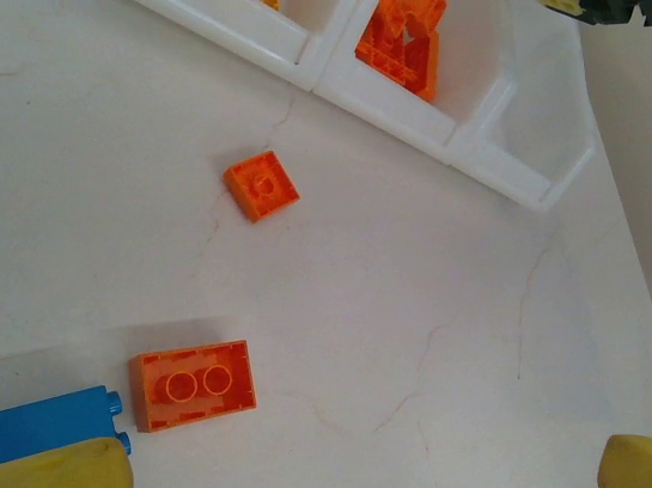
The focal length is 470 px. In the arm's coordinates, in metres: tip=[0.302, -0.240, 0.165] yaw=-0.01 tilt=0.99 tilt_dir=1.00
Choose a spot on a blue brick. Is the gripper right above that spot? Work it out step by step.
Blue brick: pixel (22, 431)
Going straight down, the gripper lands at: (149, 457)
Gap right in the image ≈ -0.051 m
Gap up in the image ≈ 0.008 m
Image right, in the arm's axes = (cos(yaw), sin(yaw)) = (cos(-0.01), sin(-0.01)) = (1.000, -0.010)
Image up, in the arm's axes = (-sin(yaw), cos(yaw)) = (0.010, 1.000)
Move = gap right × image right + gap up × image up = -0.051 × (1.000, -0.010) + 0.008 × (0.010, 1.000) = (-0.051, 0.009) m
Goal = tip + move = (0.302, -0.240) + (-0.051, 0.009) = (0.251, -0.231) m
Distance to move = √((-0.051)² + 0.009²) = 0.052 m
Lined up (within 0.02 m)? 0.052 ≥ 0.02, so no
